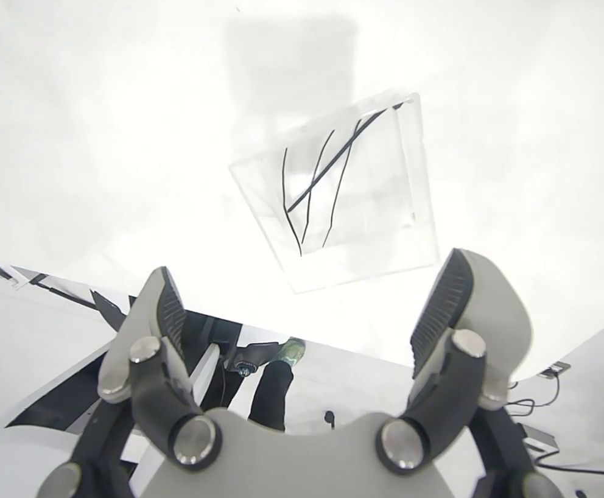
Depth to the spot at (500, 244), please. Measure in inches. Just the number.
7.7

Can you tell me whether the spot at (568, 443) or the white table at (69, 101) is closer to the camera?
white table at (69, 101)

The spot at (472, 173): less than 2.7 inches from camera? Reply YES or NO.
NO

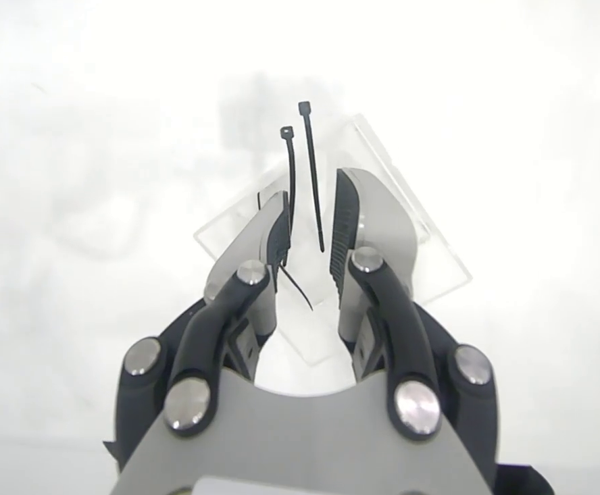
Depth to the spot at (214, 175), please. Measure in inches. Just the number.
6.8

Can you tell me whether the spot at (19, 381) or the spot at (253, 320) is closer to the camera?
spot at (253, 320)

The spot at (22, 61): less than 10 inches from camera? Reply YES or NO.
YES

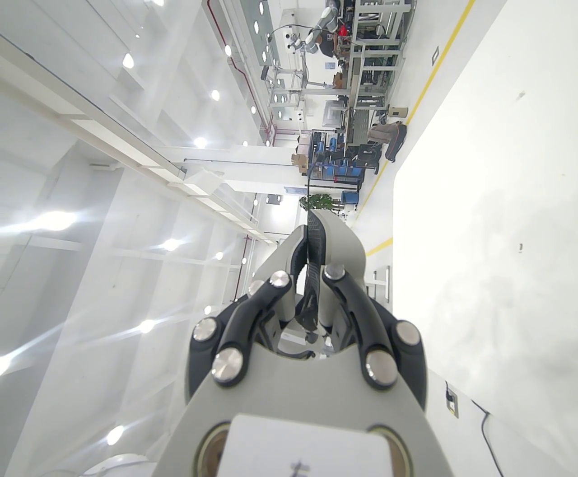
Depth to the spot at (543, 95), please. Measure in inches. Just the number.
9.5

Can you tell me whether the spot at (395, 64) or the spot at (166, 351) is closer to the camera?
spot at (395, 64)

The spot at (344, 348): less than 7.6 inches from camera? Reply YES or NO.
YES

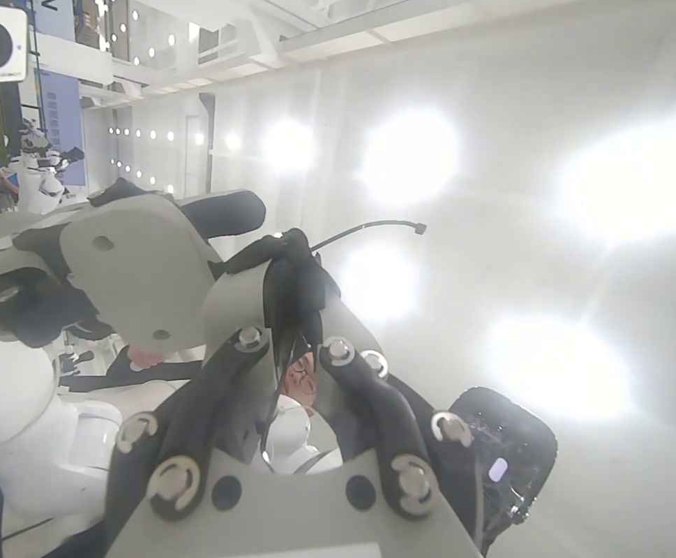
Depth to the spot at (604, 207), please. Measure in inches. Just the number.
123.0

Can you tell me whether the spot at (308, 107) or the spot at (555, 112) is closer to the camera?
spot at (555, 112)

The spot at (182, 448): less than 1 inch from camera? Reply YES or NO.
NO

